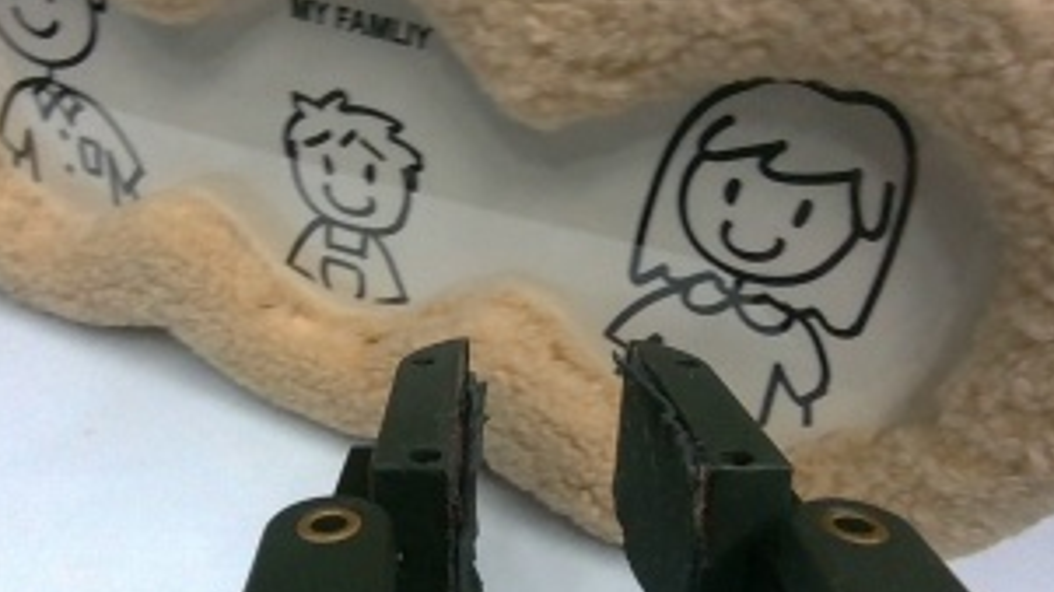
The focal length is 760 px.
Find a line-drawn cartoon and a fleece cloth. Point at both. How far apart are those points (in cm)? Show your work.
Line-drawn cartoon: at (782, 204), depth ≈ 13.5 cm
Fleece cloth: at (1034, 54), depth ≈ 9.6 cm
Gap in the image plane ≈ 2.0 cm
Depth gap = 13.5 − 9.6 = 3.9 cm
Distance = √(gap in the image plane² + depth gap²) = √(2.0² + 3.9²) = 4.4 cm
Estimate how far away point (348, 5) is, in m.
0.147
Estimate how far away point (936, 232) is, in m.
0.127
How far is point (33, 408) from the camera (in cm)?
19.4
